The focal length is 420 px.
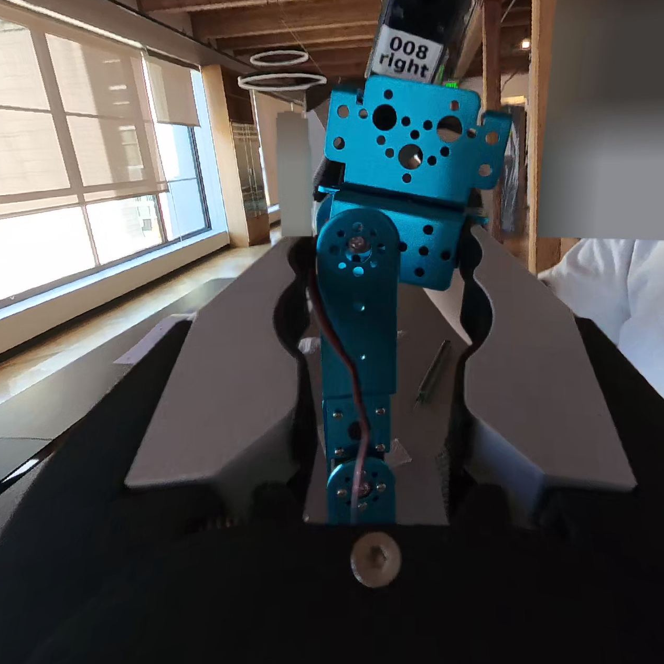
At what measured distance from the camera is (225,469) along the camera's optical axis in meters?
0.071

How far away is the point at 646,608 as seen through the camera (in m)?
0.047

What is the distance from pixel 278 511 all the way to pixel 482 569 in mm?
28

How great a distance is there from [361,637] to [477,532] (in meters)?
0.017

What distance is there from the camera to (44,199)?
4.277 metres

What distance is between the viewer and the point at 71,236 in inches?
181.19

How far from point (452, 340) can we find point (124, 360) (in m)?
0.560

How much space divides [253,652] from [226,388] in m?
0.041

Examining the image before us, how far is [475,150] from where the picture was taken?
11.3 cm

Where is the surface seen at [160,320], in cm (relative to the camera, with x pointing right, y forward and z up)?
(-34.9, 95.6, 3.6)

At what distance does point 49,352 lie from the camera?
12.409 feet

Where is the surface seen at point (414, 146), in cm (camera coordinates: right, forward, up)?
(2.5, 11.6, 5.5)

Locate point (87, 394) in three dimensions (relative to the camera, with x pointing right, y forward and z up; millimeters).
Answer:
(-346, 697, -80)

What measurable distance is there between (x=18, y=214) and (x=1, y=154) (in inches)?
20.37

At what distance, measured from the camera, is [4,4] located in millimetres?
3572

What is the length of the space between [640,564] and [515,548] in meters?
0.017

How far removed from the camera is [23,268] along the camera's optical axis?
4.165 metres

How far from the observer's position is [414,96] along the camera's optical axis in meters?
0.110
